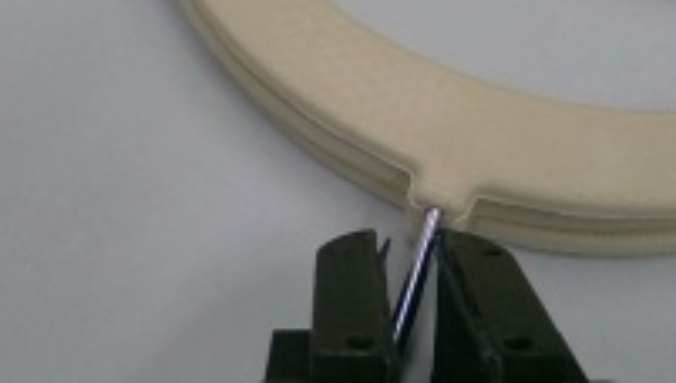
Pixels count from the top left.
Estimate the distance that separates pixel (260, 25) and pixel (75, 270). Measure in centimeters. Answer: 4.8 cm
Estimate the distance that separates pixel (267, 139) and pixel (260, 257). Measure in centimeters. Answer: 2.1 cm
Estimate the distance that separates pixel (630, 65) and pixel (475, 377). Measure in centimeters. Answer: 8.3 cm
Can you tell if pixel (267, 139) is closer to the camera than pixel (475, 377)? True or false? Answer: false
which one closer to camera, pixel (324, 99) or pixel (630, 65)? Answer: pixel (324, 99)
